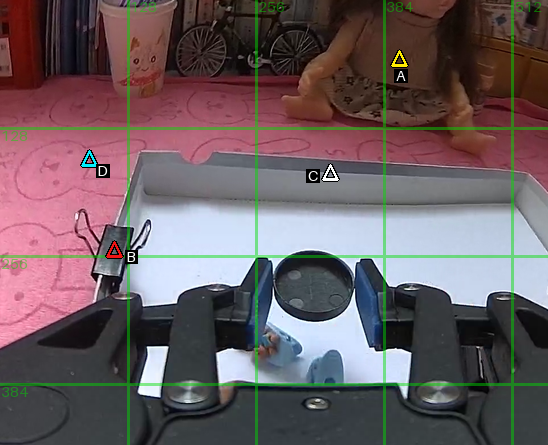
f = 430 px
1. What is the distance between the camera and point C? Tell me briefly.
Estimated at 28.9cm.
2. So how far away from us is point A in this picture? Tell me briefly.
Maybe 40.1cm.
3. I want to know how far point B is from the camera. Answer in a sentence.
That's 19.6cm.
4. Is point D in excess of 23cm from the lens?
Yes.
